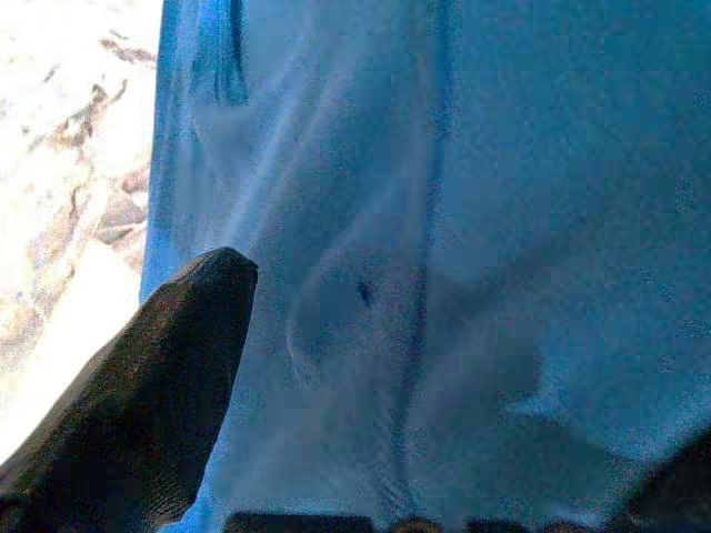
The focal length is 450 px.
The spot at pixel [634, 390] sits 7 cm from the camera.
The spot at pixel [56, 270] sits 75 cm from the camera.
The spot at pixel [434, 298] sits 9 cm from the camera.
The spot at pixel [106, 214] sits 82 cm from the camera.
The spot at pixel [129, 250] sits 80 cm from the camera.
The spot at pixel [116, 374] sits 6 cm from the camera.
